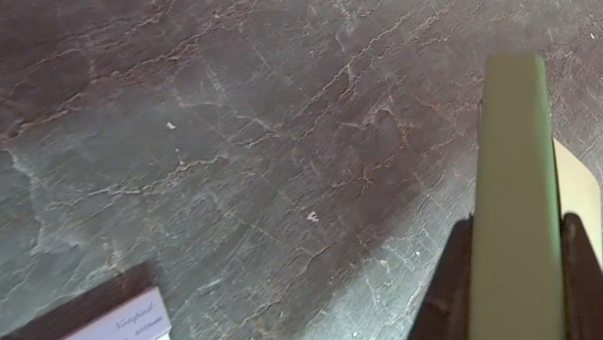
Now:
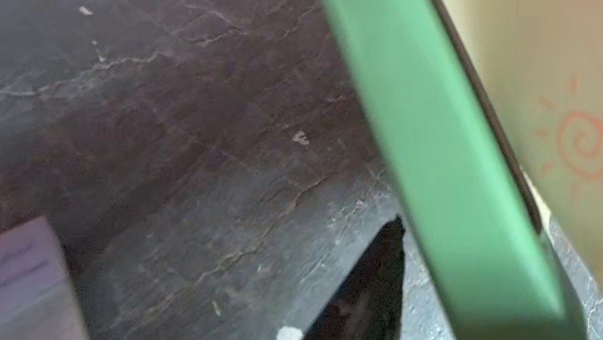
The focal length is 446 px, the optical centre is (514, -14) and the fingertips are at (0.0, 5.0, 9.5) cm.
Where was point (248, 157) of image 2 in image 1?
[276, 233]
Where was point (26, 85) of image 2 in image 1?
[134, 185]
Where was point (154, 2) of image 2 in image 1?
[216, 115]
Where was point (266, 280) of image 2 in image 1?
[285, 323]
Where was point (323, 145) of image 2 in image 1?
[328, 222]
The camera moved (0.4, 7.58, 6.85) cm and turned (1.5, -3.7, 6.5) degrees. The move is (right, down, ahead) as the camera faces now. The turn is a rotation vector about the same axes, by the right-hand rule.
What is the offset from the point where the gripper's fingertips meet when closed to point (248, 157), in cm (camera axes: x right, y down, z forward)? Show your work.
In image 1: (276, 233)
Lens distortion: small, but non-square pixels can throw off triangulation
Depth ≈ 15.7 cm
Right of the camera ≈ -9.4 cm
Down from the camera ≈ 5.6 cm
From the fingertips = (right, down, depth) − fingertips = (-9.4, 5.6, 15.7) − (0.0, 5.0, 9.5) = (-9.4, 0.6, 6.2) cm
Is that point where the fingertips would close? no
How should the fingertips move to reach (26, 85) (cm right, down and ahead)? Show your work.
In image 1: (134, 185)
Lens distortion: small
Corrected for the turn = (134, 185) rotated by (-1.5, 3.7, -6.5) degrees = (201, 228)
Disparity in x = 201 − 26 = 175 px
Pixels from centre = 201 − 514 = -313 px
Depth = (focal length × move right − pixels from centre × move ahead) / disparity = (446 × 0.4 − (-313) × 6.85) / 175 = (178.4 − (-2144.05)) / 175 = 2322.45 / 175 = 13.3 cm
Right of the camera ≈ -14.6 cm
Down from the camera ≈ 2.7 cm
From the fingertips = (right, down, depth) − fingertips = (-14.6, 2.7, 13.3) − (0.0, 5.0, 9.5) = (-14.6, -2.3, 3.8) cm
Is that point where the fingertips would close? no
